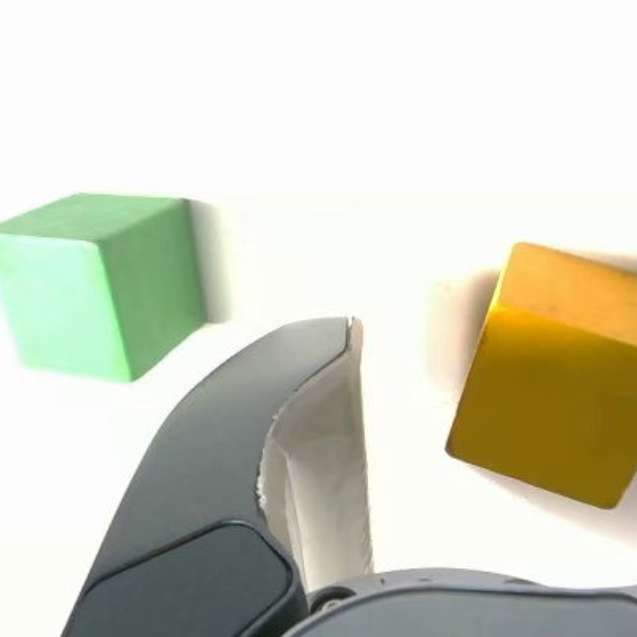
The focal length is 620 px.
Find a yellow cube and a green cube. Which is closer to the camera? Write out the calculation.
Yellow cube: pixel (578, 373), depth: about 12.1 cm
Green cube: pixel (94, 271), depth: about 15.1 cm
Depths: 12.1 < 15.1
Closer: yellow cube
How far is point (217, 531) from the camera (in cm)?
7.3
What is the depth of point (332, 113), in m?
0.153
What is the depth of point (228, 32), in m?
0.150
